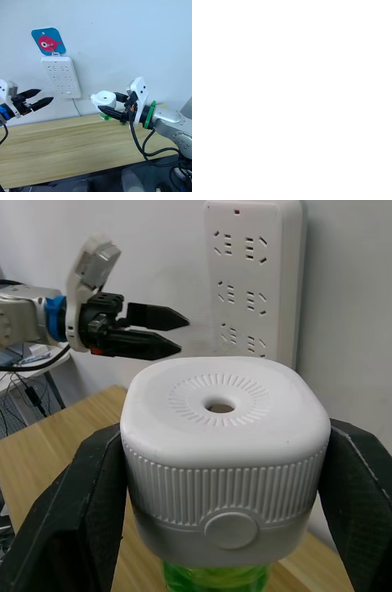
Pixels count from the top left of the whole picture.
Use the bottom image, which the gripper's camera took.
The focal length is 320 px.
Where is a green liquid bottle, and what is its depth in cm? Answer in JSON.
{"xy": [211, 577], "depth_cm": 9.1}
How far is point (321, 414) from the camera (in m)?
0.084
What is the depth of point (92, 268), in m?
0.301
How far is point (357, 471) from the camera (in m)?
0.070
